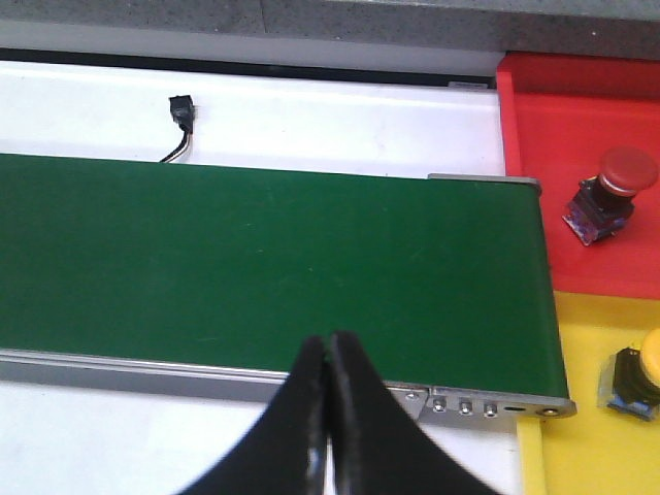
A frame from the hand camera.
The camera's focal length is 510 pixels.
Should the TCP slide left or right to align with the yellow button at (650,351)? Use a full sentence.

Compared with the jaws, the yellow button at (650,351) is off to the right.

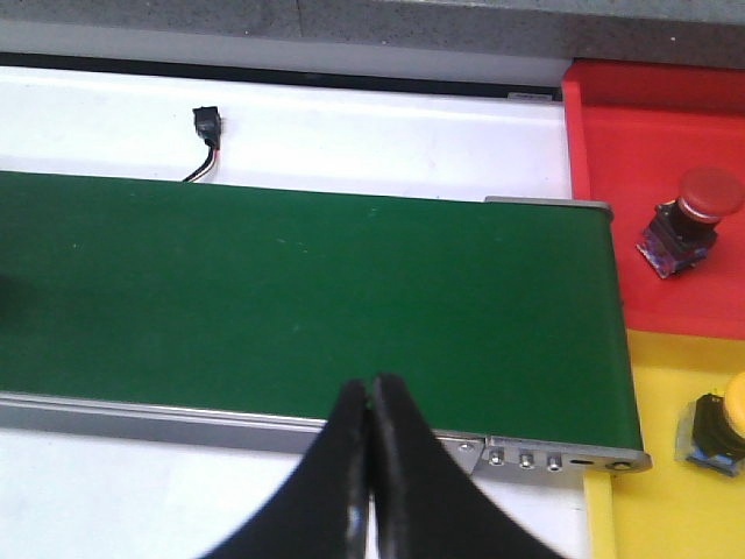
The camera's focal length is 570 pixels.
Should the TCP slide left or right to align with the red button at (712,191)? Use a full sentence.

Compared with the jaws, the red button at (712,191) is off to the right.

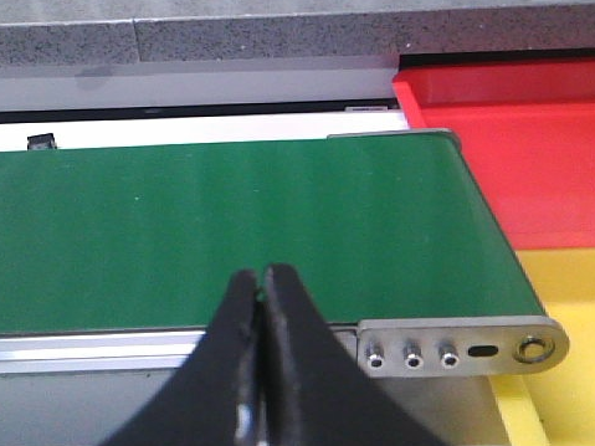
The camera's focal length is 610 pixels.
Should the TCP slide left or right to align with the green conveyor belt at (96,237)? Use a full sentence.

Compared with the jaws, the green conveyor belt at (96,237) is off to the left.

